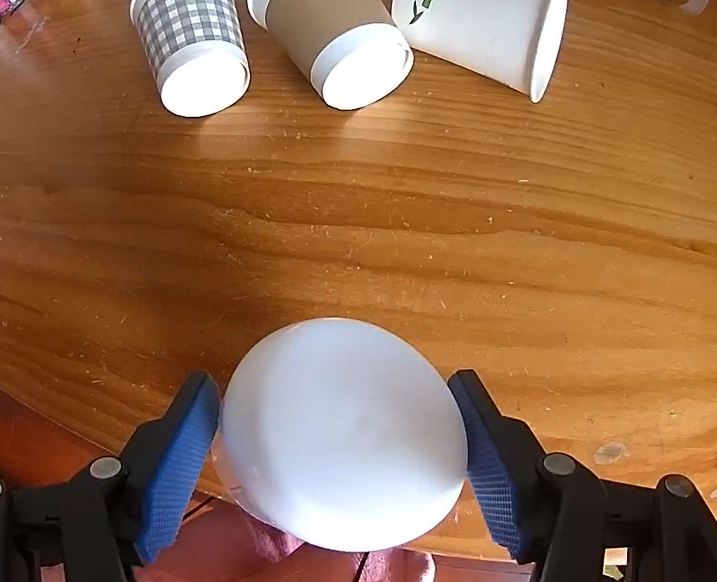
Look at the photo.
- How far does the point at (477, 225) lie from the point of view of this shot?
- about 0.205 metres
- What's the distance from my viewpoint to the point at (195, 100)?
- about 0.220 metres
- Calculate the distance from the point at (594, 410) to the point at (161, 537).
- about 0.183 metres
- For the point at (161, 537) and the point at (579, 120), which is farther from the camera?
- the point at (579, 120)
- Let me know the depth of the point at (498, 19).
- about 0.170 metres
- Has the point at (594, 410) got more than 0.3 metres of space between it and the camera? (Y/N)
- N
